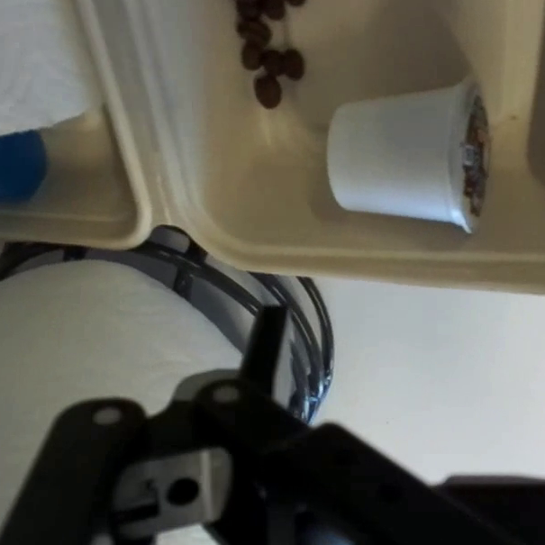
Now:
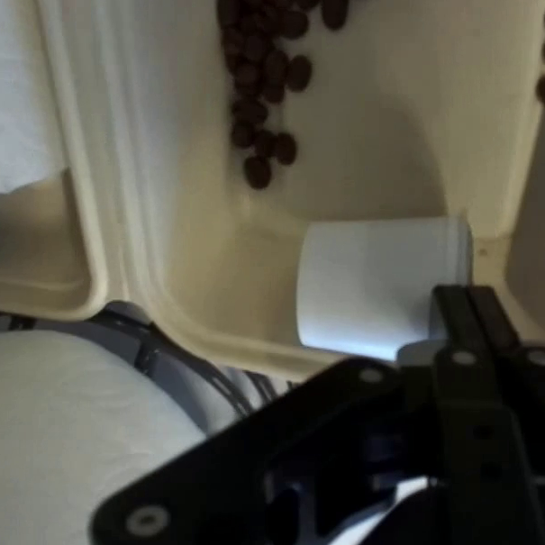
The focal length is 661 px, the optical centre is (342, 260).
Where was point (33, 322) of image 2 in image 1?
[84, 253]
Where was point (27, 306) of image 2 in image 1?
[83, 238]
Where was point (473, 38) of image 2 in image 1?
out of view
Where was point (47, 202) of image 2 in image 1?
[94, 143]
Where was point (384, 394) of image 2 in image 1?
on the gripper
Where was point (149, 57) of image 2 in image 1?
out of view
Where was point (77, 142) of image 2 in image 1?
[106, 76]
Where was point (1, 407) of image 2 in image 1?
[66, 319]
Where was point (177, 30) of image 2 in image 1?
out of view
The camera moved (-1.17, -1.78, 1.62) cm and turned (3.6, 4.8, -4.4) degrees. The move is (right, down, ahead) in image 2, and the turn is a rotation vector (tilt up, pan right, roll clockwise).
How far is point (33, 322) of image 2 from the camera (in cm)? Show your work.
In image 1: (84, 253)
Lens distortion: small
Corrected for the turn = (84, 253) rotated by (-3.6, -4.8, 4.4) degrees = (18, 272)
Parallax in y = 272 - 322 = -50 px
Pixels from centre = 272 - 260 = 12 px
Depth = (focal length * move down - pixels from centre * move ahead) / parallax = (661 * (-1.78) - 12 * 1.62) / (-50) = (-1176.58 - 19.44) / (-50) = -1196.02 / (-50) = 23.9 cm
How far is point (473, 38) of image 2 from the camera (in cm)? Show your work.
In image 1: out of view, so can't triangulate
Depth by eye: about 19.8 cm
